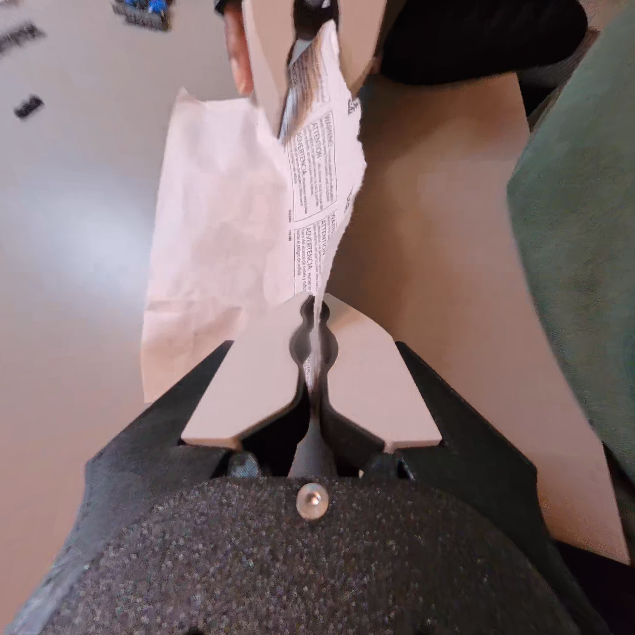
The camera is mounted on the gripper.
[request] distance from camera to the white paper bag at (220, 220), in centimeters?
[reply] Roughly 17.4 cm from the viewpoint.
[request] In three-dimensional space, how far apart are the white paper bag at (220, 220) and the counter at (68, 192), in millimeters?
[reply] Close to 124 mm.
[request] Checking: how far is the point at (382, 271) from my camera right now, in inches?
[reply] It's roughly 6.8 in from the lens.
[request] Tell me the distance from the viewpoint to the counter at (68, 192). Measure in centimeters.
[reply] Approximately 19.5 cm.
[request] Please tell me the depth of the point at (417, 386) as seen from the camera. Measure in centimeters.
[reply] It's about 7.8 cm away.
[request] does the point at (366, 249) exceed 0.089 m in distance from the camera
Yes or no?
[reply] Yes
